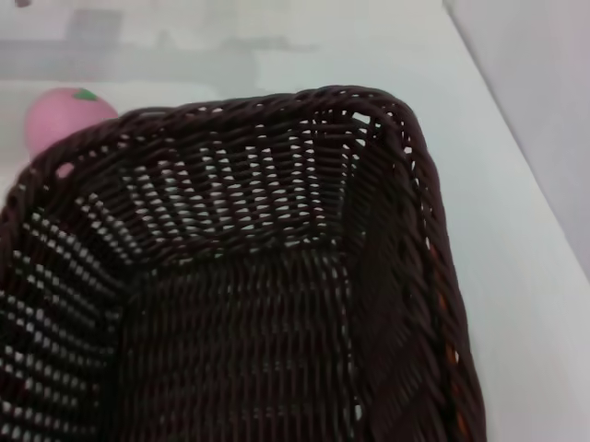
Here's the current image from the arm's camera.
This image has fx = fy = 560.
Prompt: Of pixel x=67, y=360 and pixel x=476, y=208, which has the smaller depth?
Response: Pixel x=67, y=360.

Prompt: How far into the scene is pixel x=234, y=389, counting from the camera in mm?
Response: Around 316 millimetres.

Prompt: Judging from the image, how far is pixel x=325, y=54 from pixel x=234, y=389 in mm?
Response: Around 335 millimetres.

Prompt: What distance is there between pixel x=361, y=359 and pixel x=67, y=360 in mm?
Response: Around 162 millimetres.

